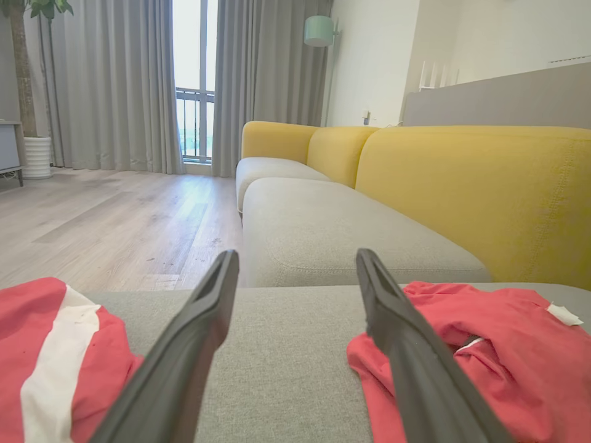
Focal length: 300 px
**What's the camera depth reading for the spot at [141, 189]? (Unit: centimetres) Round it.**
263

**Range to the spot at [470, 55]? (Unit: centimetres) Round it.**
168

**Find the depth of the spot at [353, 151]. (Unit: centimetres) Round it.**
175

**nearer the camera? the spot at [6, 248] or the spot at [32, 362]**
spot at [32, 362]

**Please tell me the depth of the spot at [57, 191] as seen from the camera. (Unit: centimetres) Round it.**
230

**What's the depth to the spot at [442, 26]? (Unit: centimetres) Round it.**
176

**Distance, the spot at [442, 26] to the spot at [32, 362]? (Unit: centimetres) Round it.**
224

